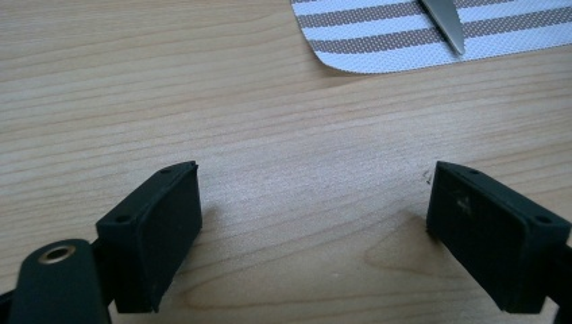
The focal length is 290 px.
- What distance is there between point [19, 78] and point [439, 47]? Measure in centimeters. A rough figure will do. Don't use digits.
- Twenty centimetres
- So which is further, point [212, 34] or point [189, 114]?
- Point [212, 34]
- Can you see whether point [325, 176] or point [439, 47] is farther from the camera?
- Point [439, 47]
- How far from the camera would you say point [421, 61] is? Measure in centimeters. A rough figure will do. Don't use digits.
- Fourteen centimetres
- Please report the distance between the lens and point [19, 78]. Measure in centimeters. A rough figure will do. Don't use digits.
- Thirteen centimetres
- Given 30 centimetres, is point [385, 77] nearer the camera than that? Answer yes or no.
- Yes
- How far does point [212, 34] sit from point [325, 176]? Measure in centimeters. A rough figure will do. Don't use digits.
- Ten centimetres
